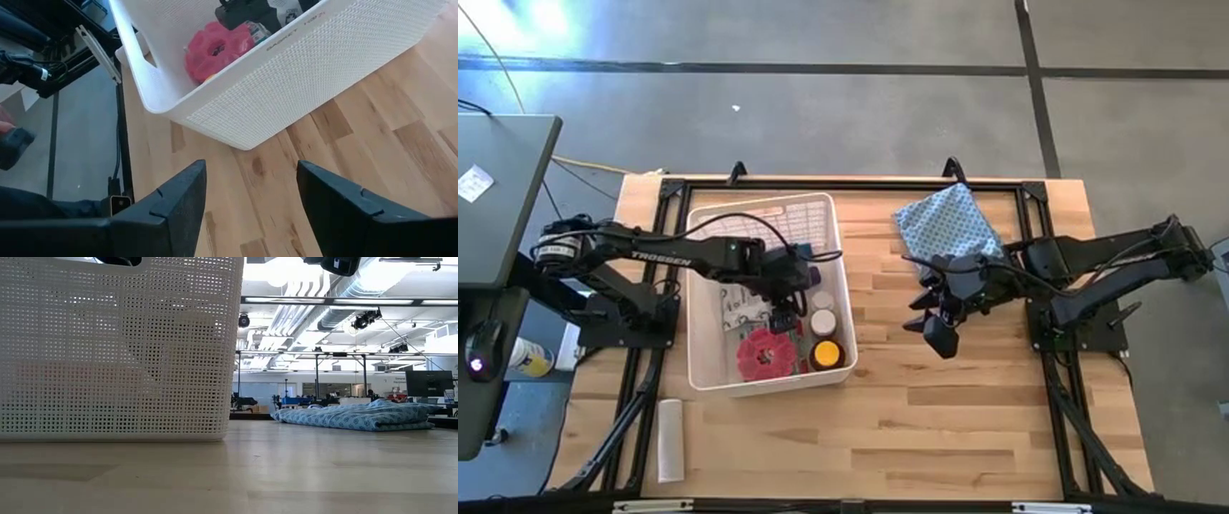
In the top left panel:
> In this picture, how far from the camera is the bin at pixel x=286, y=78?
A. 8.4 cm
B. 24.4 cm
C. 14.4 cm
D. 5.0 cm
B. 24.4 cm
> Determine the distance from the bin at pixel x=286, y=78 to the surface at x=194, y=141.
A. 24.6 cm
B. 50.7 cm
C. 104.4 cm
A. 24.6 cm
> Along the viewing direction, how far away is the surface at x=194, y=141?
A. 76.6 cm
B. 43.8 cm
B. 43.8 cm
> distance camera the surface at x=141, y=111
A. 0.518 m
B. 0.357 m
A. 0.518 m
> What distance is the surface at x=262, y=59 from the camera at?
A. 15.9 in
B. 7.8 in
B. 7.8 in
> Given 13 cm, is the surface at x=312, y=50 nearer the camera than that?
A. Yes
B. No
B. No
